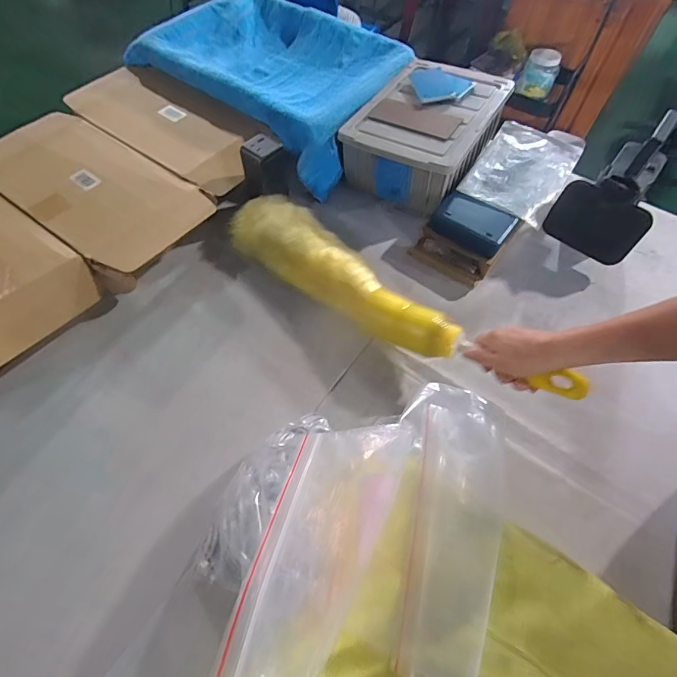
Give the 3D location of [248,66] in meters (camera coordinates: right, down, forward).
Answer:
(-0.192, -0.583, 0.878)

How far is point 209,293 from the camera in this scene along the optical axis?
64.3cm

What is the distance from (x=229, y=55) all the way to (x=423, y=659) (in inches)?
42.67

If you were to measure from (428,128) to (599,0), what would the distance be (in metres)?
1.17

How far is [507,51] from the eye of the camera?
164.9 centimetres

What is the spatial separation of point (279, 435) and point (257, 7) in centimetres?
96.4

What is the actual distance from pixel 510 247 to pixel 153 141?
65.9 cm

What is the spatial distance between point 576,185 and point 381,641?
2.151ft

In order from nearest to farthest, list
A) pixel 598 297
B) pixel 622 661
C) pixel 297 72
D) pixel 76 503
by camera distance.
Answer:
pixel 622 661 < pixel 76 503 < pixel 598 297 < pixel 297 72

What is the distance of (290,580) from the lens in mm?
306

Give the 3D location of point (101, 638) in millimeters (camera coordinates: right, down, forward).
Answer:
(-239, 303, 414)

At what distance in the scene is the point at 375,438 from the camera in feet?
1.18

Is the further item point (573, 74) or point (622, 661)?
point (573, 74)

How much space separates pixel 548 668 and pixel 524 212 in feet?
1.94

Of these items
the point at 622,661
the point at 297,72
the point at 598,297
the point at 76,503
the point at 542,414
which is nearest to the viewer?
the point at 622,661

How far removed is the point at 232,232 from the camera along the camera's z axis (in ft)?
2.19

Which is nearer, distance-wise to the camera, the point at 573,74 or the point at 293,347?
the point at 293,347

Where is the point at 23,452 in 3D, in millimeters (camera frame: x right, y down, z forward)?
(-398, 144, 517)

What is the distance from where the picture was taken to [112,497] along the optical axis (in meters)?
0.49

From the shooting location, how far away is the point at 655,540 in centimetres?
47.9

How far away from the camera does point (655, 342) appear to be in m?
0.37

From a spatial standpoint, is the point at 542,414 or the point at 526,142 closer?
the point at 542,414

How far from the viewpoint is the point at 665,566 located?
464mm
